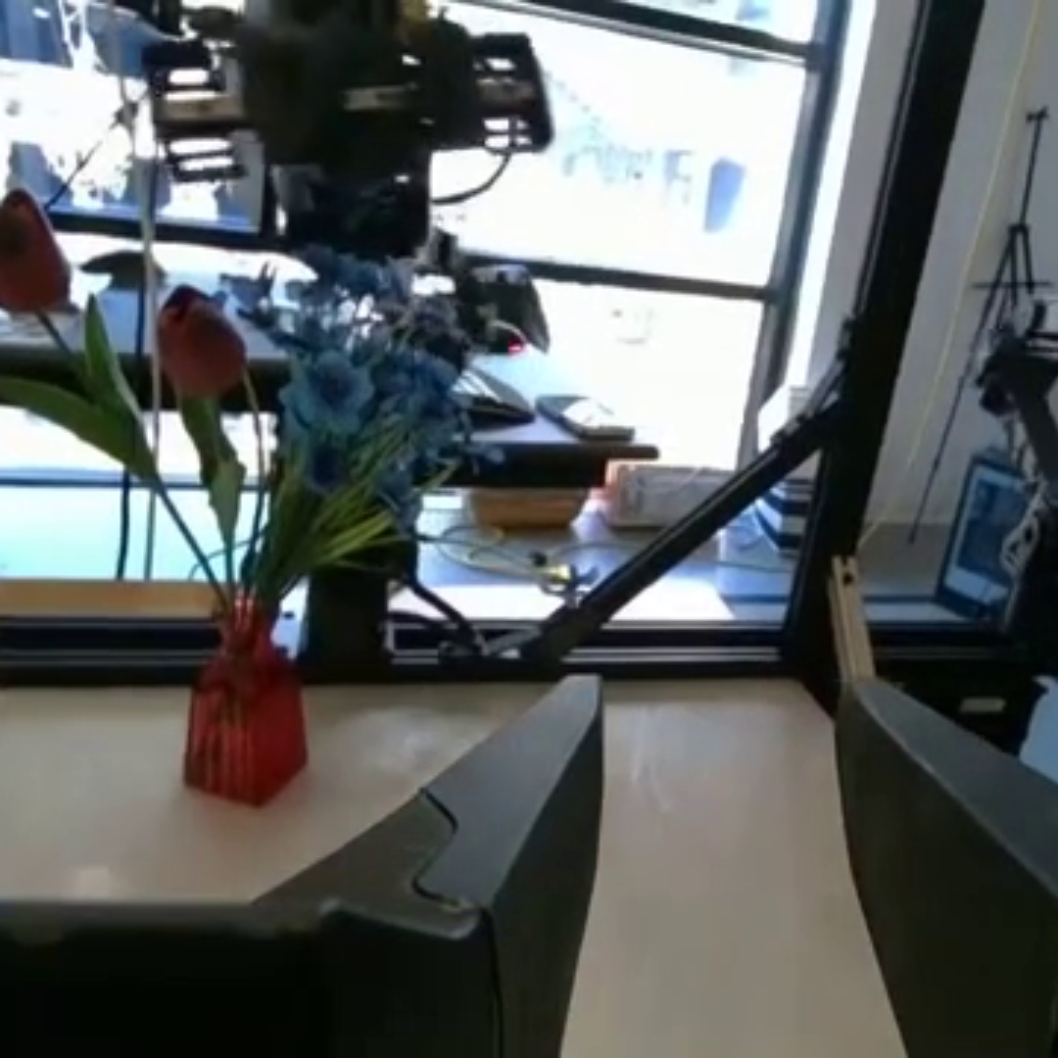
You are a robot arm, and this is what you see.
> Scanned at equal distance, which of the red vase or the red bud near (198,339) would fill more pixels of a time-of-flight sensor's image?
The red vase.
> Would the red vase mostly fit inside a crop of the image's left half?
Yes.
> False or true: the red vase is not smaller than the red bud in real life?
True.
